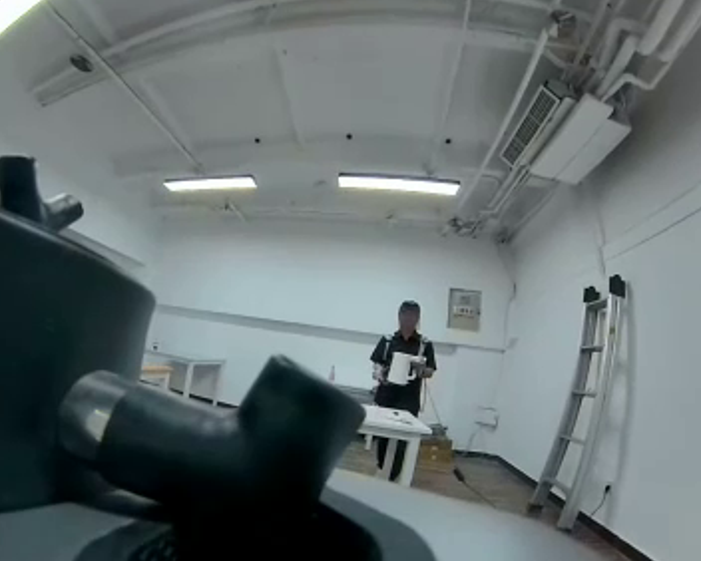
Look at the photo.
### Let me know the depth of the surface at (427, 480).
The surface at (427, 480) lies at roughly 2.9 metres from the camera.

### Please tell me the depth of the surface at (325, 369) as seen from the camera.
The surface at (325, 369) is at a depth of 4.5 metres.

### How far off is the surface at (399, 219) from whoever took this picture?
Seen from the camera, the surface at (399, 219) lies at a depth of 4.8 metres.

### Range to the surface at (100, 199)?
The surface at (100, 199) is at a depth of 3.6 metres.

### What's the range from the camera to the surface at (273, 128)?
From the viewpoint of this photo, the surface at (273, 128) is 3.4 metres away.

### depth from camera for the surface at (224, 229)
From where the picture was taken, the surface at (224, 229) is about 5.1 metres away.

